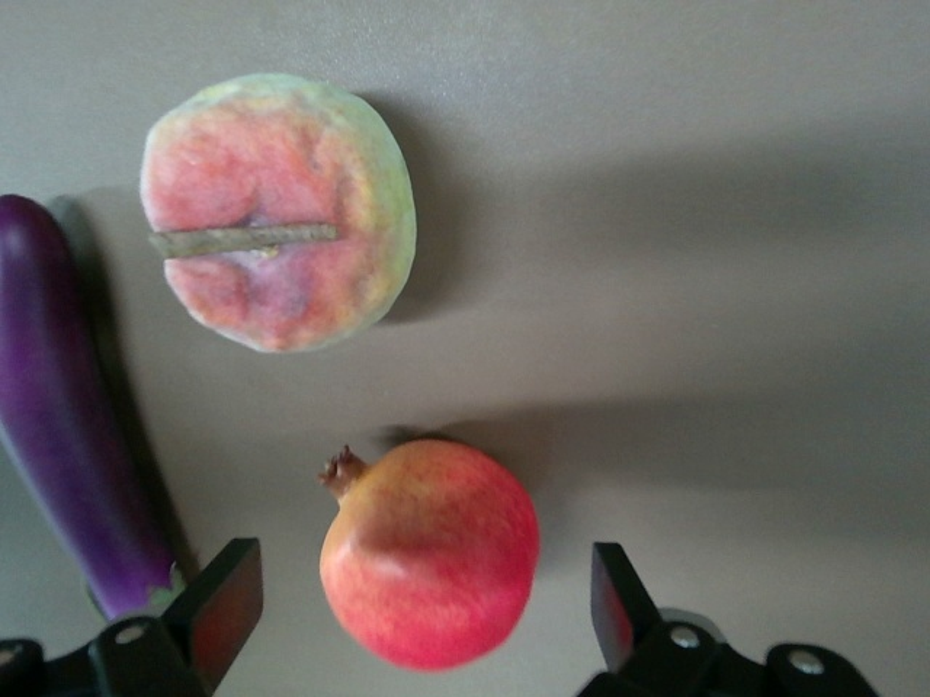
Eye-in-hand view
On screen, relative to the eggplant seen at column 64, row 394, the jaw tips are lower.
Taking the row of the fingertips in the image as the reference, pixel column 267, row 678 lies below it.
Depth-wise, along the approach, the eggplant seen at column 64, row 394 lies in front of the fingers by 0.074m.
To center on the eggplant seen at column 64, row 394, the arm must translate left.
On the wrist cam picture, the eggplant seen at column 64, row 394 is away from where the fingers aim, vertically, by 0.034m up.
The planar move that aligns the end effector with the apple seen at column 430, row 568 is 0.001m to the left and 0.006m down.
